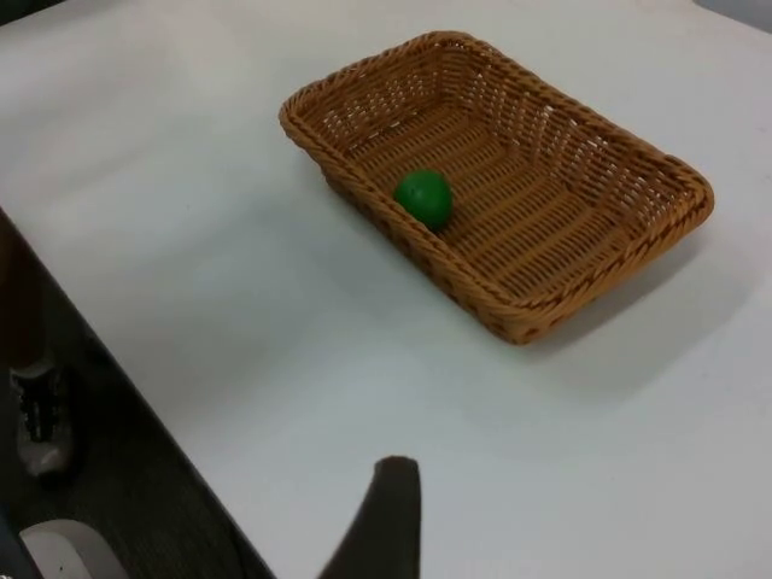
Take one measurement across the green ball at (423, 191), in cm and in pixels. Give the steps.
Actual span: about 4.3 cm
Endpoints: (406, 176), (449, 216)
Span in pixels = sqrt((449 - 406)^2 + (216 - 176)^2) = 59 px
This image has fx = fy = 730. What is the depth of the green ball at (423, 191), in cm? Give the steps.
Distance = focal length * actual span / span in pixels = 730 * 4.3 / 59 = 53.2 cm
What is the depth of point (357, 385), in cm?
47.5
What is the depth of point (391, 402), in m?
0.464
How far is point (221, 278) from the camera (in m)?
0.547
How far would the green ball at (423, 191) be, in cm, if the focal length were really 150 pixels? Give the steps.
Distance = focal length * actual span / span in pixels = 150 * 4.3 / 59 = 10.9 cm
